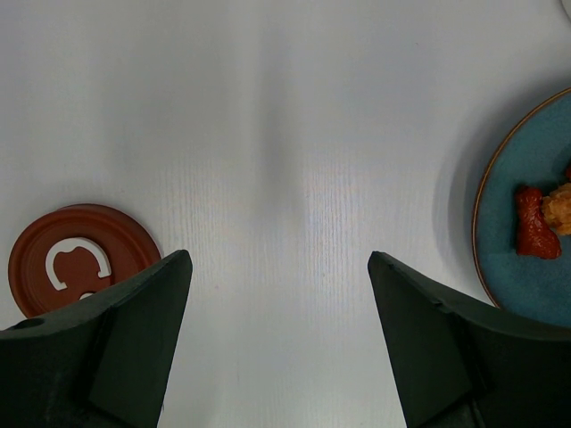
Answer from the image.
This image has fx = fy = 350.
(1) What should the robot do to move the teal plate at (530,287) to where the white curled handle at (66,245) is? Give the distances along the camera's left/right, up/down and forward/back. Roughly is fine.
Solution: Left 15 inches, up 1 inch, back 1 inch
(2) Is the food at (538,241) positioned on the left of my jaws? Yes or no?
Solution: No
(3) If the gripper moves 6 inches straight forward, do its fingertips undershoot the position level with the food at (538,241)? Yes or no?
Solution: No
